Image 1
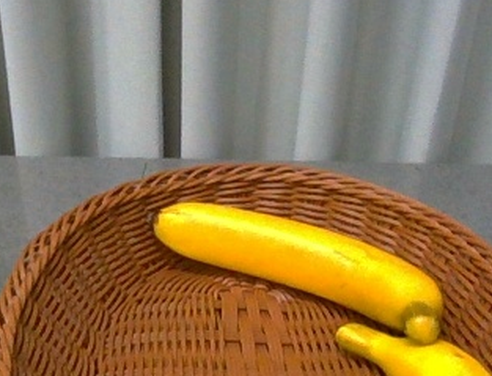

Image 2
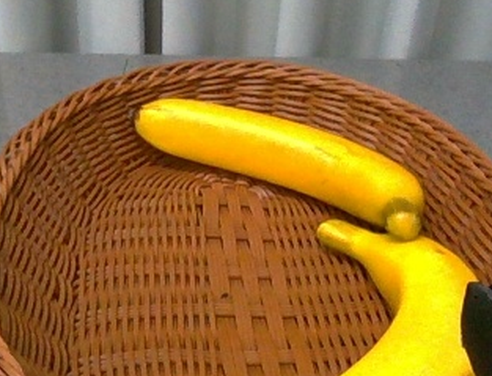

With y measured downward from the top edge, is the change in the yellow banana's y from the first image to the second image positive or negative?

negative

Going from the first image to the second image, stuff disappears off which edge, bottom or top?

top

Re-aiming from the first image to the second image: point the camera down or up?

down

